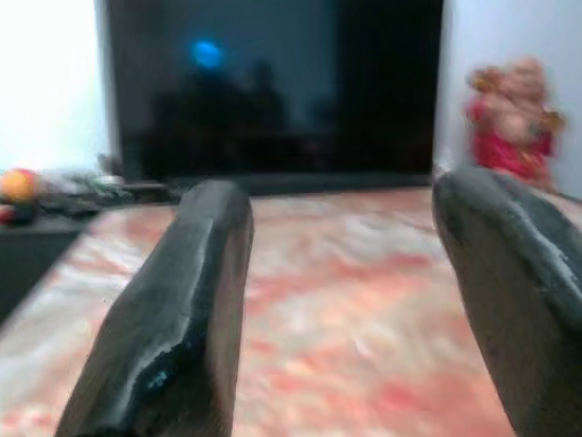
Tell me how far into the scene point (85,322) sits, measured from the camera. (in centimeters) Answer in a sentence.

Point (85,322) has a depth from the camera of 48.2 cm.

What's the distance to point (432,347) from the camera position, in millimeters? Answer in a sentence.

The range from the camera to point (432,347) is 440 mm.

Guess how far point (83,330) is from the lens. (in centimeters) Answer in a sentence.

The depth of point (83,330) is 46.6 cm.

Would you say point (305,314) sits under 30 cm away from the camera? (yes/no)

No.

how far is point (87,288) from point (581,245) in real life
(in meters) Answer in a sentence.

Measured in 3D, the distance from point (581,245) to point (87,288) is 0.589 m.

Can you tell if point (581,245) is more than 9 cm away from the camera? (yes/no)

No.

